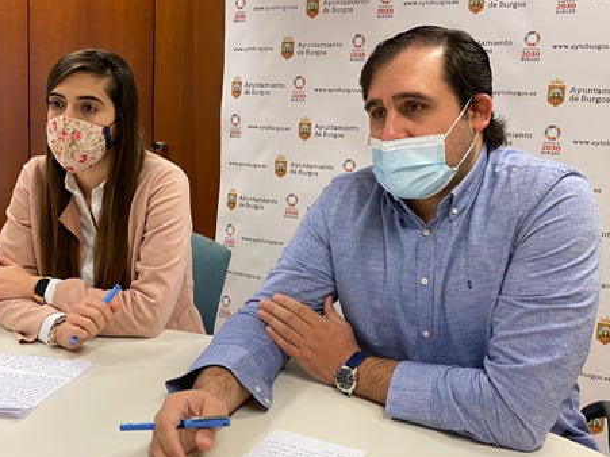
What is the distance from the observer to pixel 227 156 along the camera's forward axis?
3159 mm

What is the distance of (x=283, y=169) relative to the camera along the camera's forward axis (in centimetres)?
302

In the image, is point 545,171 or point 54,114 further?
point 54,114

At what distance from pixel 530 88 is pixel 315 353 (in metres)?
1.71

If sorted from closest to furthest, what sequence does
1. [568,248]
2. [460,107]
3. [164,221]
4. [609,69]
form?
1. [568,248]
2. [460,107]
3. [164,221]
4. [609,69]

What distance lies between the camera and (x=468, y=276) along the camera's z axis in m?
1.34

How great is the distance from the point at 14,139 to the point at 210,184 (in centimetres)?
146

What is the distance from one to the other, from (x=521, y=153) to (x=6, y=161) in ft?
11.2

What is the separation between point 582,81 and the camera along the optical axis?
243 cm

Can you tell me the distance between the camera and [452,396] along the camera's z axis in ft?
3.71

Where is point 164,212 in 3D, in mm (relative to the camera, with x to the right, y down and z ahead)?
(-429, -47, 1854)

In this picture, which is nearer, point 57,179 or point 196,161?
point 57,179

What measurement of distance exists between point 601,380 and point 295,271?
5.25 feet

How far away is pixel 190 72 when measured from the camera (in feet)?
10.8

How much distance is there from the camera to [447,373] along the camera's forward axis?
46.7 inches

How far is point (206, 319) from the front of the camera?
210cm

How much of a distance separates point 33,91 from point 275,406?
127 inches

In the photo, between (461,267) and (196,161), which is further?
(196,161)

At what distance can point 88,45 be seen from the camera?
3.55 meters

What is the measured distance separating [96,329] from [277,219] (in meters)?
1.63

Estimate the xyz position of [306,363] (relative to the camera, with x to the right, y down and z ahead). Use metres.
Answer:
(0.00, 0.29, 1.33)

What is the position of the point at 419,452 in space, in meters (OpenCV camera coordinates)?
(0.20, 0.39, 1.06)

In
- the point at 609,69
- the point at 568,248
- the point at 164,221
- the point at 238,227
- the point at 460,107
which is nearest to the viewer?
the point at 568,248
